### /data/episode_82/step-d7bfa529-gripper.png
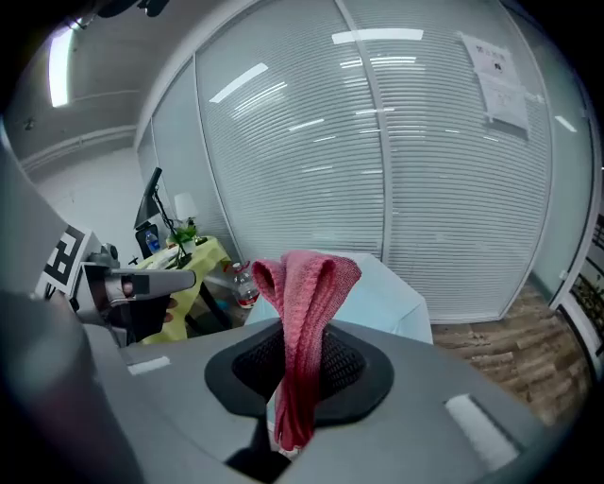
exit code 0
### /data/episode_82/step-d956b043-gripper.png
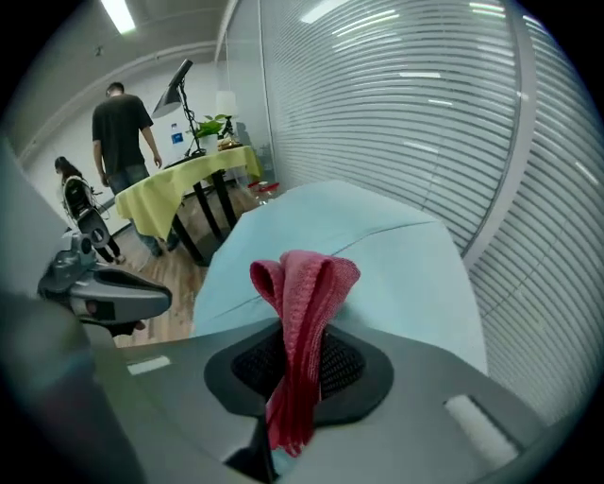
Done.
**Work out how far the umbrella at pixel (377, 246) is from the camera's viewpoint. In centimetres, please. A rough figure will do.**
22

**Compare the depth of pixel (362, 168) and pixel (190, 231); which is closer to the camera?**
pixel (362, 168)

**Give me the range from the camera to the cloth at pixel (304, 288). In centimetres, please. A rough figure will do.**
8

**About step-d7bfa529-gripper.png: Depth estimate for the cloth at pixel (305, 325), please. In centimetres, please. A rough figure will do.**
8

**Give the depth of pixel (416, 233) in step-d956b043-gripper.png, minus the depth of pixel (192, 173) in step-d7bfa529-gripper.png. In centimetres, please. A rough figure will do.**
-83

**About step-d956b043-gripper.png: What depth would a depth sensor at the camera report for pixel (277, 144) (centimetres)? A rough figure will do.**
87

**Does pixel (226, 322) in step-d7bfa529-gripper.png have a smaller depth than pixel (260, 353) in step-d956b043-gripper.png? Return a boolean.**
false

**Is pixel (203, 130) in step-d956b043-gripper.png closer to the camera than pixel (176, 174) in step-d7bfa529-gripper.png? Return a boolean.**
true

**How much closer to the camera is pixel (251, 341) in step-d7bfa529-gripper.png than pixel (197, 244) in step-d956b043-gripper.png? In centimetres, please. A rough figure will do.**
125

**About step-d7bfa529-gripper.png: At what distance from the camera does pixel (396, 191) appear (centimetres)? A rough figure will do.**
60

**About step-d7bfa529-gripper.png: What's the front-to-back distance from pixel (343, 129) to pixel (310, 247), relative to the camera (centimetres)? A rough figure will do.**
39

